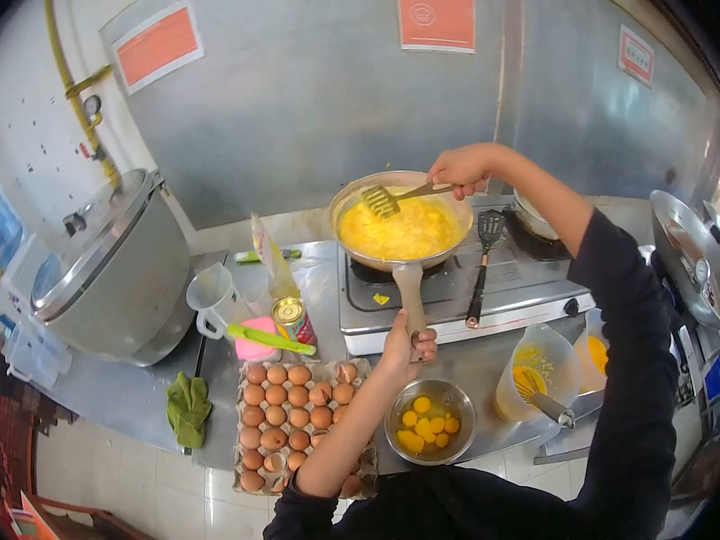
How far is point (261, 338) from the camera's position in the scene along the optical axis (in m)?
0.565

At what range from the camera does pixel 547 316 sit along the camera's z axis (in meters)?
0.566

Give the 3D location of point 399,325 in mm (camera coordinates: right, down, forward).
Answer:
(54, 75, 372)

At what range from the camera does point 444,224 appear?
2.010 ft

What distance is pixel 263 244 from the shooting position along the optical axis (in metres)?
0.582

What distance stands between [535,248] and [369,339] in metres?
0.489

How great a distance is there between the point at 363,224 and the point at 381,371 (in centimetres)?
37.5

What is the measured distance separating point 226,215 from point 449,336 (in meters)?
0.889

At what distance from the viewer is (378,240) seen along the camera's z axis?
591mm

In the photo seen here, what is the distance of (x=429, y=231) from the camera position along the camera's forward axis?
60.5 centimetres

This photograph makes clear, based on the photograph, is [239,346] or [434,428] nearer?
[434,428]

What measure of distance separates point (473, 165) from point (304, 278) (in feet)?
1.988

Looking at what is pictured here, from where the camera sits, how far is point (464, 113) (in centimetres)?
74.1

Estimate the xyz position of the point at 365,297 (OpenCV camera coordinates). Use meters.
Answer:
(0.012, 0.057, 0.574)

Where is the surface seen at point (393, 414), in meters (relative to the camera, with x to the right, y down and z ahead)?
(0.065, 0.272, 0.469)

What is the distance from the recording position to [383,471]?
0.477 meters

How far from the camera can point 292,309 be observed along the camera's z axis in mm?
537

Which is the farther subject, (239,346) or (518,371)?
(239,346)

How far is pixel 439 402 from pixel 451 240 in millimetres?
343

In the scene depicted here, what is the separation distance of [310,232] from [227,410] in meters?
0.669
